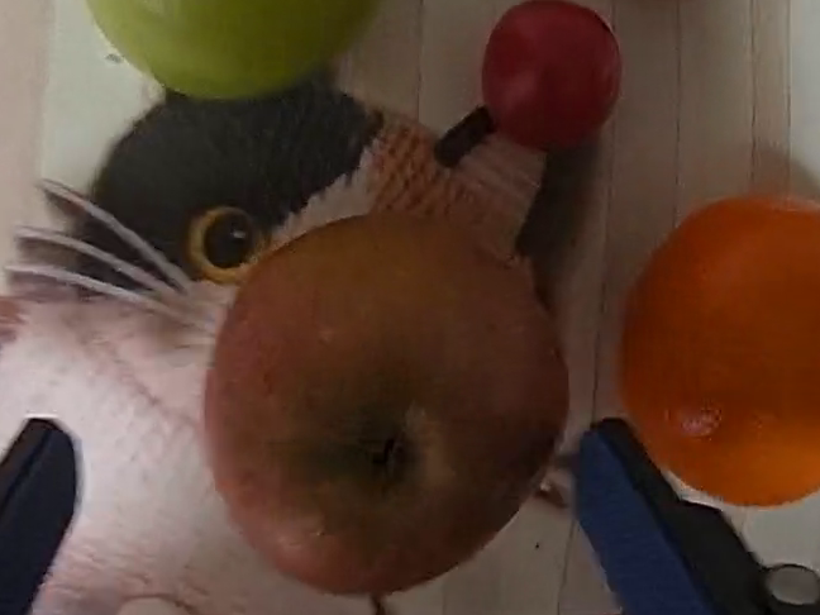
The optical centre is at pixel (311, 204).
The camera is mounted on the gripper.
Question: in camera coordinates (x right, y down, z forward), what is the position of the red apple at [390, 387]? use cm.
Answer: (0.9, 2.3, 10.4)

